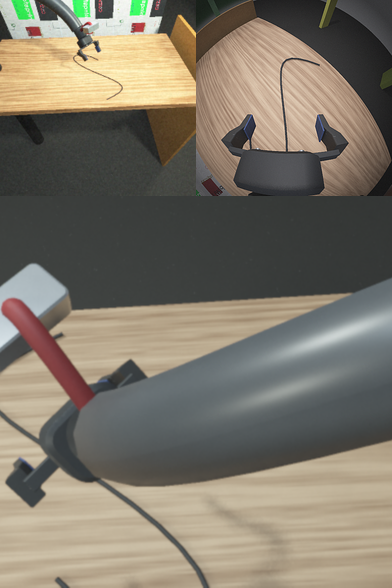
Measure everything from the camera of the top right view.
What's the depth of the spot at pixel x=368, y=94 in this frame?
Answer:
120.7cm
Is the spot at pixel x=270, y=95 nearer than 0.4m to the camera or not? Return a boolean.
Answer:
true
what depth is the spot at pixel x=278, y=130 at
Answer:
20.7cm
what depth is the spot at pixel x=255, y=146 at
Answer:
19.2cm
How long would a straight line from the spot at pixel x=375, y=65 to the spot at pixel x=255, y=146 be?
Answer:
255.0cm
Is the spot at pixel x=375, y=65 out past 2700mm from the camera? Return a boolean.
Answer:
false
